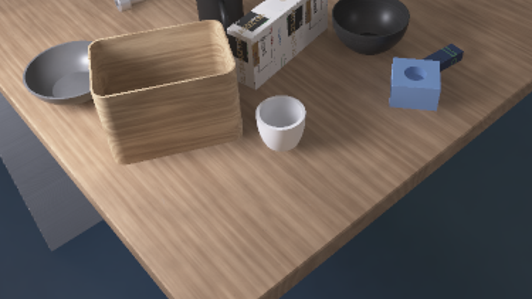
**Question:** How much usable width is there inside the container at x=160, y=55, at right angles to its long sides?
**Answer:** Around 11 cm

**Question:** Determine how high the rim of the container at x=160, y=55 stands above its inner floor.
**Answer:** Around 11 cm

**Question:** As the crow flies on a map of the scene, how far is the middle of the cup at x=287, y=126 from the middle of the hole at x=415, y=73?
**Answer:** Around 19 cm

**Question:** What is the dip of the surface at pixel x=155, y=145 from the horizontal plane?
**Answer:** Around 90°

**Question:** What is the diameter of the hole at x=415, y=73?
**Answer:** Around 3 cm

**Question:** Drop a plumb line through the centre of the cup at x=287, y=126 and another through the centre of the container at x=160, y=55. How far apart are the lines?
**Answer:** Around 14 cm

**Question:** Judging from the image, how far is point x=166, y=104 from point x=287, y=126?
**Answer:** Around 14 cm

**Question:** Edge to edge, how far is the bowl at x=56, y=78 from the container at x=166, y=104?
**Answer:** Around 1 cm

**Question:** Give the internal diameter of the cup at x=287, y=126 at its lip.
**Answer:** Around 5 cm

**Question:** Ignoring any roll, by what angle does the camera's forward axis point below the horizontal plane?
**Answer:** Around 48°

